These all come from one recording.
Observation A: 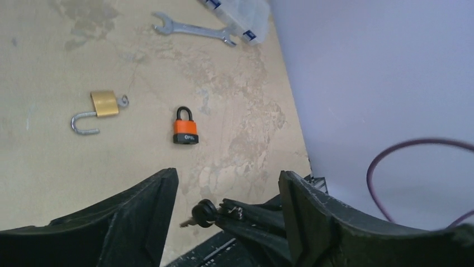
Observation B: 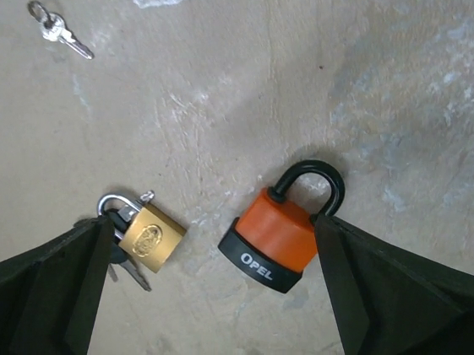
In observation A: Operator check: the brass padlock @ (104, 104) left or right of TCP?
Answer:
Left
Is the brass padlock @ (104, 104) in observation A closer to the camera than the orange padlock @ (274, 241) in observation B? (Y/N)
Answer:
N
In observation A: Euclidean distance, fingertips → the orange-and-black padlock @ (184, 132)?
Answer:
Roughly 30.6 cm
